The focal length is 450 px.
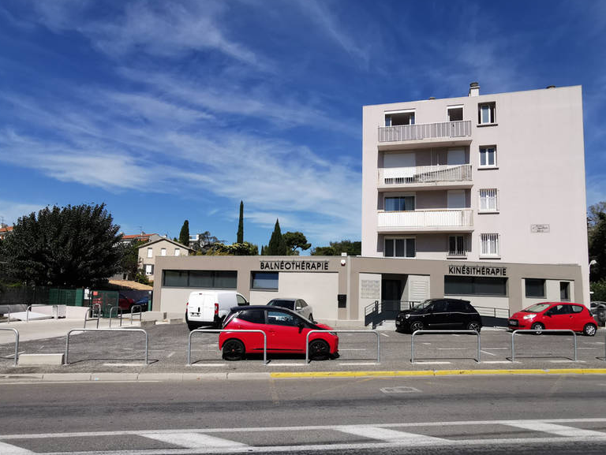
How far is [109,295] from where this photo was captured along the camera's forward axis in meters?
31.2

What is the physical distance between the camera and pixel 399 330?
2088 centimetres

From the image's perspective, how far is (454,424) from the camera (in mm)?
6509

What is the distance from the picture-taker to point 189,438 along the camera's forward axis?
5672 millimetres

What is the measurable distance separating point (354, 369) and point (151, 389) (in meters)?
4.88

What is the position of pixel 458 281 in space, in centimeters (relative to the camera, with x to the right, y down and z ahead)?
(890, 312, 2606)

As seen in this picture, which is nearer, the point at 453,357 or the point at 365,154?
the point at 453,357

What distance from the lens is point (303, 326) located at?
40.1 feet

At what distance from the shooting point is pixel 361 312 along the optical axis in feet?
79.7

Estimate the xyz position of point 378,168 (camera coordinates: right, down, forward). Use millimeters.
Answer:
(4969, -3850, 30455)

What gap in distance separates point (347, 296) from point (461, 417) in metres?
17.1

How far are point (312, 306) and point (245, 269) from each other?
4491mm

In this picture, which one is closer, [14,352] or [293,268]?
[14,352]

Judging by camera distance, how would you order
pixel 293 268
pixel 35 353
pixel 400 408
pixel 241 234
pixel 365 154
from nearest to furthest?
1. pixel 400 408
2. pixel 35 353
3. pixel 293 268
4. pixel 365 154
5. pixel 241 234

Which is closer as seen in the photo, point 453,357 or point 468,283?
point 453,357

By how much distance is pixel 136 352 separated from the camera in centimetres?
1345

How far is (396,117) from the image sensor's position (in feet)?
103

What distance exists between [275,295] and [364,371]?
14.7 meters

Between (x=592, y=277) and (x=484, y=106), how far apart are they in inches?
1482

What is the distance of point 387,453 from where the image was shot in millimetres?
5181

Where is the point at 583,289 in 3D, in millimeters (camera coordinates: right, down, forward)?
(16269, 3680, 26637)

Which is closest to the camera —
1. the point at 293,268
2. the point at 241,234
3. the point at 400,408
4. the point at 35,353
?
the point at 400,408

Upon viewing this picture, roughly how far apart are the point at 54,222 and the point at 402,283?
27199 mm
